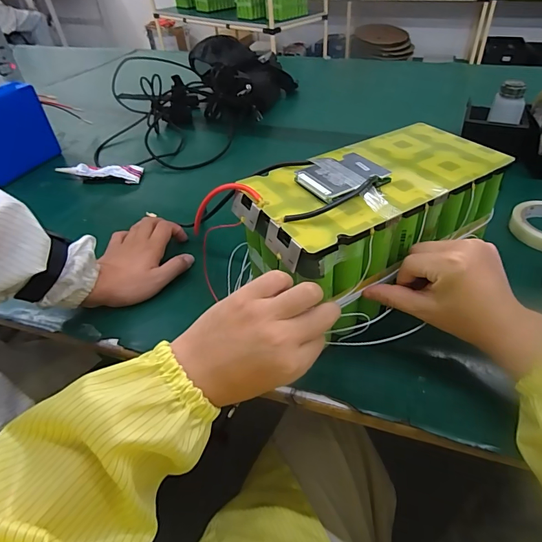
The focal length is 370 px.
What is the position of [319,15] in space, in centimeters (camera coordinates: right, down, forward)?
(30.0, -156.5, 213.0)

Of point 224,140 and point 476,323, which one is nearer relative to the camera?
point 476,323

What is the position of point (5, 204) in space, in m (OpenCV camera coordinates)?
(-0.238, -0.063, 0.355)

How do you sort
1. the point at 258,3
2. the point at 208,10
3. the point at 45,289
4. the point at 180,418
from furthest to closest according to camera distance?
the point at 208,10 > the point at 258,3 > the point at 45,289 > the point at 180,418

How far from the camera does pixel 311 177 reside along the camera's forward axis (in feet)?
1.17

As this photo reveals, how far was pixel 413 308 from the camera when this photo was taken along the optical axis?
33.1 centimetres

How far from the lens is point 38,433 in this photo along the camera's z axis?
283 mm

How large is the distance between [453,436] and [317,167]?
0.895 ft

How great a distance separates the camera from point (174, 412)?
271mm

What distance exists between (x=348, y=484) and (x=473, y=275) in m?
0.35

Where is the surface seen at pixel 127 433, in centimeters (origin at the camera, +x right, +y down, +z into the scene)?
(-8.7, 10.0, 25.1)

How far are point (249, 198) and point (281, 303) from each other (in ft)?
0.41

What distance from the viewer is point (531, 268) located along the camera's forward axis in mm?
480

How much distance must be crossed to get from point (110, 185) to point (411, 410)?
60.5 cm

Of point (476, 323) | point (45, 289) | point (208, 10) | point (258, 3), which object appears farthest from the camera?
point (208, 10)

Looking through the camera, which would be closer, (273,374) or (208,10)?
(273,374)

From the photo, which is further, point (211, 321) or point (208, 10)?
point (208, 10)

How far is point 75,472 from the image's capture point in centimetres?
26.2

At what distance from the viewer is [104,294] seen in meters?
0.44

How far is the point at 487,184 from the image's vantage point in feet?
1.22

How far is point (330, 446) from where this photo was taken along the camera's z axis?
534mm

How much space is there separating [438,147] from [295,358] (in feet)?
0.99

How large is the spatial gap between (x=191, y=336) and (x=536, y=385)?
267 mm
